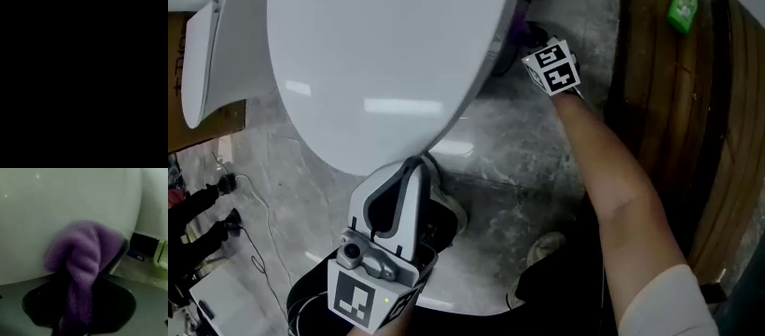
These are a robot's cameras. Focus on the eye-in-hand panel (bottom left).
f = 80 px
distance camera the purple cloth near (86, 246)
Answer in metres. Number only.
0.084
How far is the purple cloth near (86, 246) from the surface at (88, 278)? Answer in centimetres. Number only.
3.4
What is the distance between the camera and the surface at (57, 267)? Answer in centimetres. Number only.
9.7
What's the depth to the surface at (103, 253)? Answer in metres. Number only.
0.102
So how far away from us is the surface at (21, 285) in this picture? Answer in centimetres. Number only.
6.9
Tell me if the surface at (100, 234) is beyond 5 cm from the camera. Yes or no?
yes
